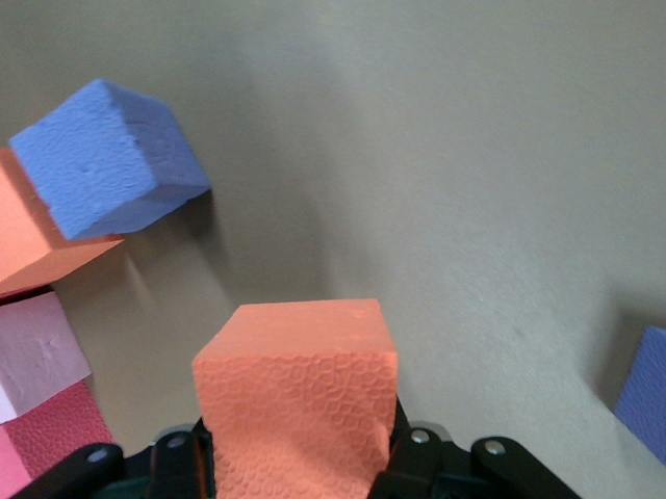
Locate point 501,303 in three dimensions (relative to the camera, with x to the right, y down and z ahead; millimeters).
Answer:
(99, 31, 240)

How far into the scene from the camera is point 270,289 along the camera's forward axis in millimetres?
255

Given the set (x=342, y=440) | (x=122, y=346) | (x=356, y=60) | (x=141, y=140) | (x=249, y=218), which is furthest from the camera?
(x=122, y=346)

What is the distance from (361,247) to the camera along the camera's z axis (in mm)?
244

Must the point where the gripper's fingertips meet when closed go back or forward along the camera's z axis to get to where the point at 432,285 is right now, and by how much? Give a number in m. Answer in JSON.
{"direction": "forward", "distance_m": 0.079}

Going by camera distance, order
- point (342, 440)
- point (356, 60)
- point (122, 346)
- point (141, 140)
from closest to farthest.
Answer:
point (342, 440)
point (141, 140)
point (356, 60)
point (122, 346)

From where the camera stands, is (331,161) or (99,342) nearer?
(331,161)

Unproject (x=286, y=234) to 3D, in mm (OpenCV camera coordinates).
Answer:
(-30, -10, 249)

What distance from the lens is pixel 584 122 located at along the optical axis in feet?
0.722

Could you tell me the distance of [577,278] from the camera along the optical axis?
9.15 inches

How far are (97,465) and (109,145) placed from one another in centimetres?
14.5

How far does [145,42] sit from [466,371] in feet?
0.924

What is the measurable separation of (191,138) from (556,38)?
0.705 ft

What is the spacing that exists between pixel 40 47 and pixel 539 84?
0.987ft

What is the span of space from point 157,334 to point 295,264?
107mm

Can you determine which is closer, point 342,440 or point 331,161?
point 342,440

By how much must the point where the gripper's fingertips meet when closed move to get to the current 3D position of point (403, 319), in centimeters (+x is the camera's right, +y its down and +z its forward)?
(5.3, -1.8, 8.4)

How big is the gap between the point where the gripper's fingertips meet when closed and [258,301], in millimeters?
104

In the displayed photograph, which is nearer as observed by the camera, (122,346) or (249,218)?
(249,218)

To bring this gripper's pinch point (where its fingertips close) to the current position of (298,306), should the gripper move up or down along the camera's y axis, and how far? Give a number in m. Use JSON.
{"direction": "up", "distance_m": 0.037}

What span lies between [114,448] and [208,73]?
20.8 centimetres

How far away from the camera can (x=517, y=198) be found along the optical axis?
230mm

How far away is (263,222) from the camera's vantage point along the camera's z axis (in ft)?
0.818

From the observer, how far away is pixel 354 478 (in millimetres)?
119

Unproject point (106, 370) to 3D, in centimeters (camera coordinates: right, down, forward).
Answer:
(-15.9, 8.3, 27.7)

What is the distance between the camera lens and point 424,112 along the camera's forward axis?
0.229m

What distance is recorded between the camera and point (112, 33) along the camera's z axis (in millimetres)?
243
